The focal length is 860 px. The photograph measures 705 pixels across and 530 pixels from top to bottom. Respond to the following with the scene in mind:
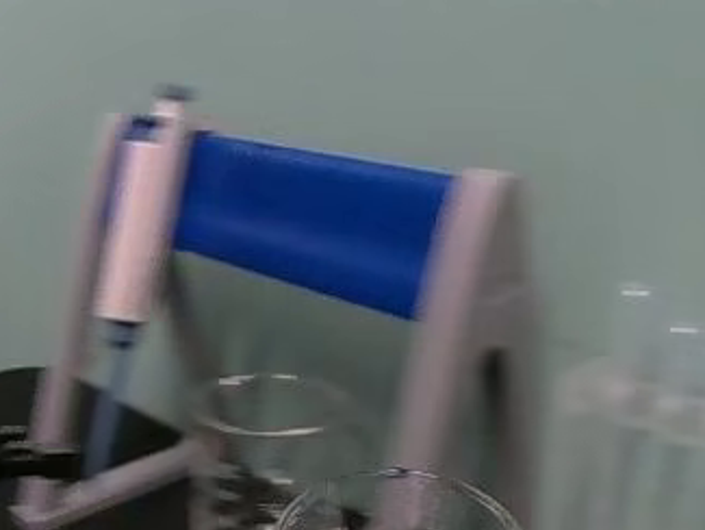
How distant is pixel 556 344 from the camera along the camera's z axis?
1.524 feet

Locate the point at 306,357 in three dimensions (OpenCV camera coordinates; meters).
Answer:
(-0.033, 0.067, 0.611)

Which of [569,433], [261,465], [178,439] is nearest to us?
[569,433]

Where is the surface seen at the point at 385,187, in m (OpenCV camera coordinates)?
(0.015, -0.036, 0.408)

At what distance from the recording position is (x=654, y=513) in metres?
0.436

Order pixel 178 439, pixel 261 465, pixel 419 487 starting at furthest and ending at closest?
pixel 178 439, pixel 261 465, pixel 419 487

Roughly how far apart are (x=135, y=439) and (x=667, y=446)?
1.450ft

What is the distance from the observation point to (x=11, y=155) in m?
0.854

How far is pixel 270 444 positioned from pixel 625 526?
0.647 ft

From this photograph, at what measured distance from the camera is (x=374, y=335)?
562mm

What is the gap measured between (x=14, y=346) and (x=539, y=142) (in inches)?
26.66

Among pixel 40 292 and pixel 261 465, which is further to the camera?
pixel 40 292

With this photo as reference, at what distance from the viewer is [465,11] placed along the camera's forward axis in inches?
18.66

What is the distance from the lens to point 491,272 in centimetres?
37.8

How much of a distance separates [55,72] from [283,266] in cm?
43.7

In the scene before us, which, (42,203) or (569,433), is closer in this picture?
(569,433)

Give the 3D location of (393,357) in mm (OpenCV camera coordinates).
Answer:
(27, 60, 553)

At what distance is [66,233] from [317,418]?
0.384 m

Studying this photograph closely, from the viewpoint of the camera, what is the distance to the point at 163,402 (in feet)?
2.412

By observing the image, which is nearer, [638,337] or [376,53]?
[638,337]

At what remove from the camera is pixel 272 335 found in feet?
2.076

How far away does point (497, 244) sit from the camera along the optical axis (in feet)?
1.235

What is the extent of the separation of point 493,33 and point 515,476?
0.237 metres
